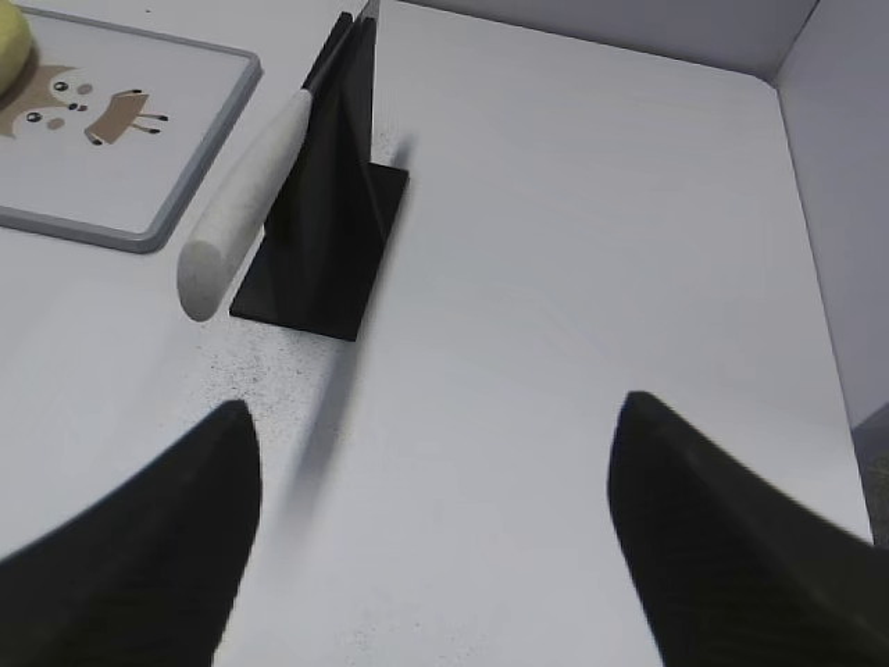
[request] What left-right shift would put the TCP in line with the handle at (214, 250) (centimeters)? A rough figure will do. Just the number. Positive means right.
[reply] -8
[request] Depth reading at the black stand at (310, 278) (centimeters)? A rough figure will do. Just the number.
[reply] 39
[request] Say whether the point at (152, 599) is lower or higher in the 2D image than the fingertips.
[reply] lower
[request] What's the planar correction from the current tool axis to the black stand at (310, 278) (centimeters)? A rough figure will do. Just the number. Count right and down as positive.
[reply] (-7, 7)
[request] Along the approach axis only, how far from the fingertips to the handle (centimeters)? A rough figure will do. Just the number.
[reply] 15
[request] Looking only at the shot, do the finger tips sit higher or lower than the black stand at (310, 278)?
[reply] lower
